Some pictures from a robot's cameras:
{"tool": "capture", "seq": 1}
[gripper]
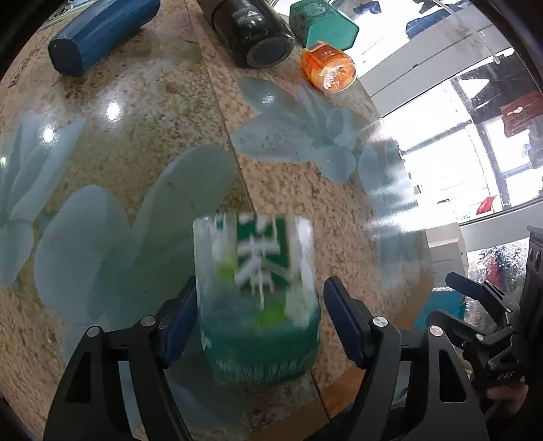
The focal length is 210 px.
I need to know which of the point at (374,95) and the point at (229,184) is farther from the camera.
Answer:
the point at (374,95)
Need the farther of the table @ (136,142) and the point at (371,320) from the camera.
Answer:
the table @ (136,142)
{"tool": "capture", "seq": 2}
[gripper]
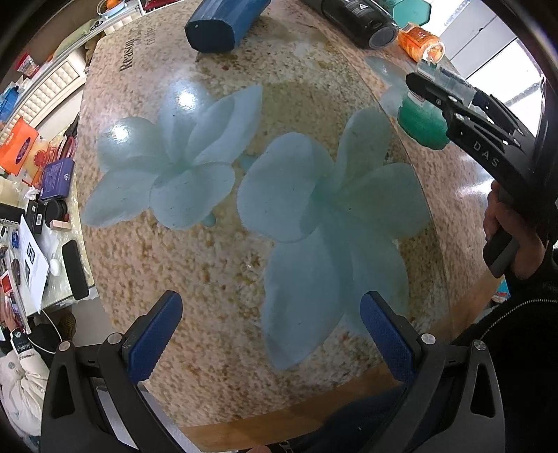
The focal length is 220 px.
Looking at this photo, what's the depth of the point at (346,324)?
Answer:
around 0.158 meters
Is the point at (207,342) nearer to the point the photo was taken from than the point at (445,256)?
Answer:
yes
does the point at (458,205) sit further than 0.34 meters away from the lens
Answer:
no
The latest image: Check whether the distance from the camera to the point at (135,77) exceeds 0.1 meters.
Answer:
yes
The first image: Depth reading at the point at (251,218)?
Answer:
around 0.084 meters
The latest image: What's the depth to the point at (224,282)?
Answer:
around 0.152 meters
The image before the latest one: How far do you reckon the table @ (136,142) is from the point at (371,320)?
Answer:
around 0.173 meters
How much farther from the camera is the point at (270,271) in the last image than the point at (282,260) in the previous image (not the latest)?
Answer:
0.074 meters
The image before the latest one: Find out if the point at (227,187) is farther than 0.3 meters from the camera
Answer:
no
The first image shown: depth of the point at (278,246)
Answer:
around 0.083 meters
